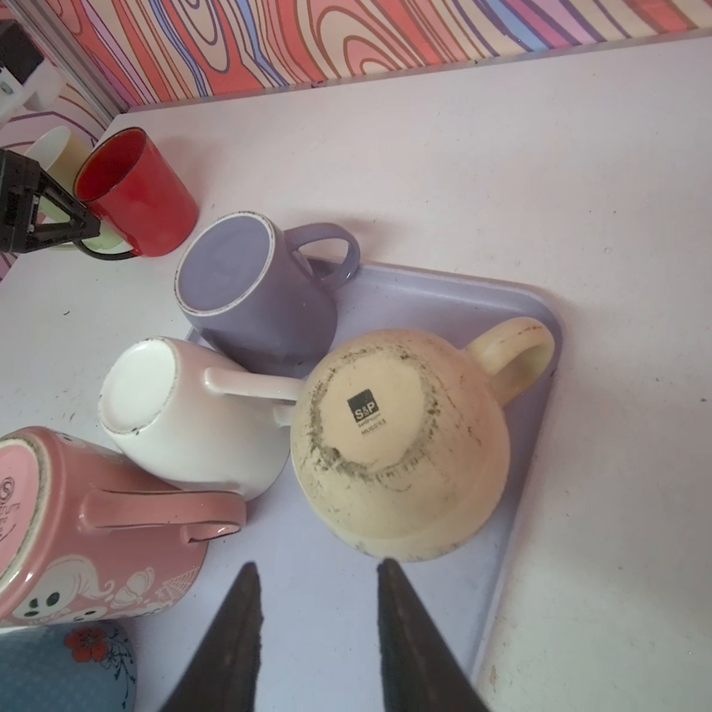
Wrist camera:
Which one, the pink mug seen at (43, 530) or the beige mug seen at (400, 444), is not the leftmost of the two?
The beige mug.
If the pink mug seen at (43, 530) got shoved away from the white mug seen at (184, 419), would it move to the right from the camera's view?
No.
If the photo were rotated 180 degrees, which side would the blue mug seen at (12, 672) end up on, right or left?
Right.
If you walked around to the far side and faced the camera, would the beige mug seen at (400, 444) be on your right or left relative to the purple mug seen at (246, 289)?
Left.
A curtain drawn sideways across the camera's view hides the white mug seen at (184, 419) sooner than the blue mug seen at (12, 672). Was it drawn from the left or right?
Right.
